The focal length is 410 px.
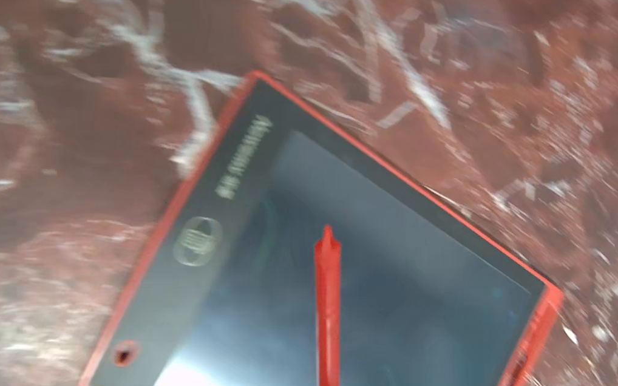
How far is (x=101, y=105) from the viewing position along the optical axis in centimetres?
16.2

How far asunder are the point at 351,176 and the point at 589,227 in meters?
0.169

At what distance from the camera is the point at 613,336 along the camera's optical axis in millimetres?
269

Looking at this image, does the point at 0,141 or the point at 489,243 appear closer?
the point at 0,141

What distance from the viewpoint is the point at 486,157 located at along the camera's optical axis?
22.1 cm

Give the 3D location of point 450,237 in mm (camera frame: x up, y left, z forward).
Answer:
(-23, -76, 215)

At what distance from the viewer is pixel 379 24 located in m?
0.194

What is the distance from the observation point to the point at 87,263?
0.166 metres

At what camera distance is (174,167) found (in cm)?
17.2

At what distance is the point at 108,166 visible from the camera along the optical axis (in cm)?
16.5

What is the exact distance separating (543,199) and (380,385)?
0.456 ft

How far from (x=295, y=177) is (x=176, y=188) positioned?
0.051 m

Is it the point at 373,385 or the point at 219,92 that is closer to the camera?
the point at 219,92

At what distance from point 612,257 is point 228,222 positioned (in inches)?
9.85

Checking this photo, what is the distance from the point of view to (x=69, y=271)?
0.540 feet

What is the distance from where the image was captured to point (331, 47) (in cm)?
18.8

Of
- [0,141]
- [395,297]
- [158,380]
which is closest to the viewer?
[0,141]

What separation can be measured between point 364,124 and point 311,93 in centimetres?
3.0

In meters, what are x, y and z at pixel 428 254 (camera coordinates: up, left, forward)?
(-0.031, -0.063, 0.211)

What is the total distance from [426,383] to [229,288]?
0.122m

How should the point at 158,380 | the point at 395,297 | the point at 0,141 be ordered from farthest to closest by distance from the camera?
the point at 395,297, the point at 158,380, the point at 0,141

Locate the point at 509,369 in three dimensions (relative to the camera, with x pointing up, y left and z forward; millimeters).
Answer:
(-100, -120, 237)
